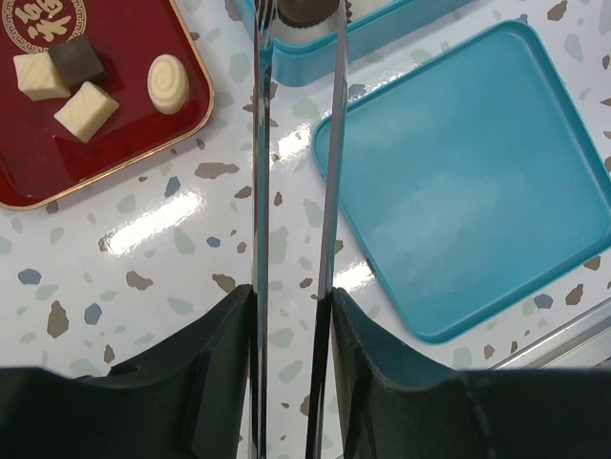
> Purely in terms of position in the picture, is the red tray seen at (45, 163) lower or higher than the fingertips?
The red tray seen at (45, 163) is higher in the picture.
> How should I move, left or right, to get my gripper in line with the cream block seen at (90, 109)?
I'd say left.
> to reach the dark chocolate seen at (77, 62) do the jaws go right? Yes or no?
No
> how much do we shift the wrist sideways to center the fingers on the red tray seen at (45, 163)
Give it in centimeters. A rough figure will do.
About 18 centimeters to the left, I think.
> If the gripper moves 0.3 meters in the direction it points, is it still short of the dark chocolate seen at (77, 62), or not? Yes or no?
No
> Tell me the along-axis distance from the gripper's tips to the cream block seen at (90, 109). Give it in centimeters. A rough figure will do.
14 centimeters or so.
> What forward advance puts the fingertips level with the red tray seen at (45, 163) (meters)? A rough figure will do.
About 0.13 meters, forward only.
